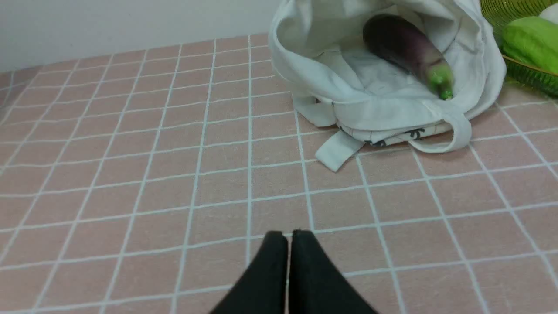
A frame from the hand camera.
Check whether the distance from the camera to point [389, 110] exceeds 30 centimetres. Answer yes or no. Yes.
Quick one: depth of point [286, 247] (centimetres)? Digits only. 10.2
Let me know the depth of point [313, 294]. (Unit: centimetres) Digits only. 8.1
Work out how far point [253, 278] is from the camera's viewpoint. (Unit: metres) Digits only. 0.089
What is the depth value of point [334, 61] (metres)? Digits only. 0.469
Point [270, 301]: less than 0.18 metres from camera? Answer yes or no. Yes.
